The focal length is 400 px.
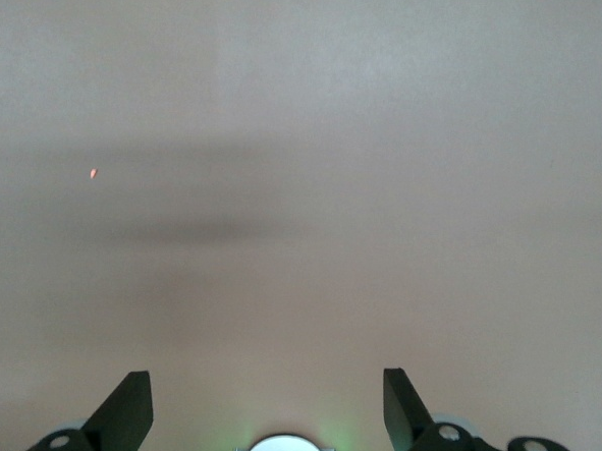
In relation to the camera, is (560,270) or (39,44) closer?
(39,44)

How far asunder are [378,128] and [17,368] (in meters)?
0.694

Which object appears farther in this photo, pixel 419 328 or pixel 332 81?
pixel 419 328

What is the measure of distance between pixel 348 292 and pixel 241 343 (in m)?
0.193

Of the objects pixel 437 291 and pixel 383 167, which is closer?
pixel 383 167

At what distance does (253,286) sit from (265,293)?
0.022 metres

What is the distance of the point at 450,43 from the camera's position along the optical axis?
1.667ft

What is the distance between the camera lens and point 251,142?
0.539 m

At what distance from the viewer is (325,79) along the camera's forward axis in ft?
1.698

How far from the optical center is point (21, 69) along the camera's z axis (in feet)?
1.654

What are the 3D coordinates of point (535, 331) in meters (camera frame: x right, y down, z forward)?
(0.383, 0.173, 0.643)

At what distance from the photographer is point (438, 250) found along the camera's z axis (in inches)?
23.44

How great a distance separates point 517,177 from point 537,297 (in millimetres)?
203

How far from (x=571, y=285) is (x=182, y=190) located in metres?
0.613

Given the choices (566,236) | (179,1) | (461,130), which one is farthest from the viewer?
(566,236)

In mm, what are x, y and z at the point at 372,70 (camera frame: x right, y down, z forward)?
(92, -201, 516)

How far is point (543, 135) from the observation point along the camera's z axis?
0.547 metres

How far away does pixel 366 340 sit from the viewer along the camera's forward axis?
0.640 metres

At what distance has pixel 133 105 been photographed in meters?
0.521

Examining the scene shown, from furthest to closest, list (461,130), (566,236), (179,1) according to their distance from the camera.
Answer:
(566,236) > (461,130) > (179,1)

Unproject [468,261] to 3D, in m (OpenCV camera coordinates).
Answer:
(0.254, 0.054, 0.601)

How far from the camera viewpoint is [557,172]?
56.3cm

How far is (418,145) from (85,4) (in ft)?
1.520
